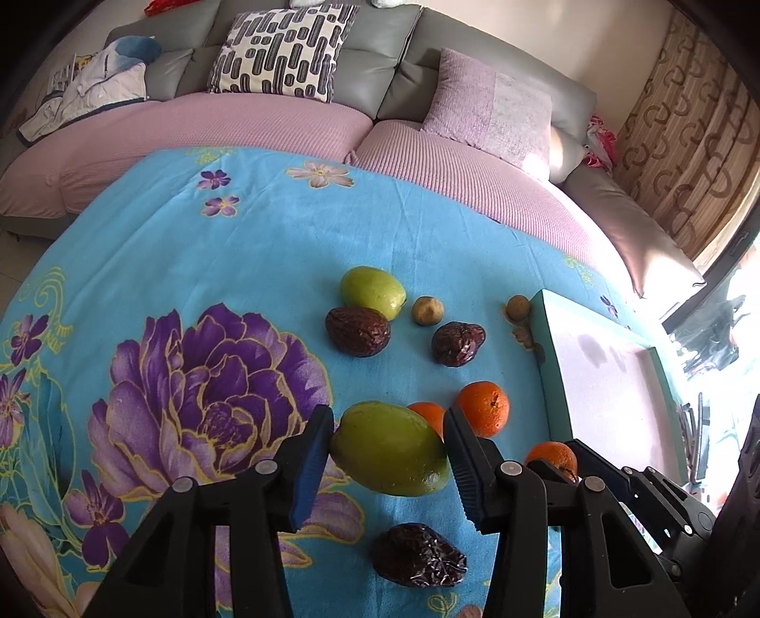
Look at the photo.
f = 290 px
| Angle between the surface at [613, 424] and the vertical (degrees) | 88 |
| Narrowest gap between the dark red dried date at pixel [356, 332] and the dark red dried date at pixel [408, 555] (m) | 0.103 |
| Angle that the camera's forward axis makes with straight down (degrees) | 43 |
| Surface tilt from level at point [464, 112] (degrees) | 52 |
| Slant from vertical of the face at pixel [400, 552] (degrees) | 59 |
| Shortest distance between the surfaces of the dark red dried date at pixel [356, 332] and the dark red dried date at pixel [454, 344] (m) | 0.035 |
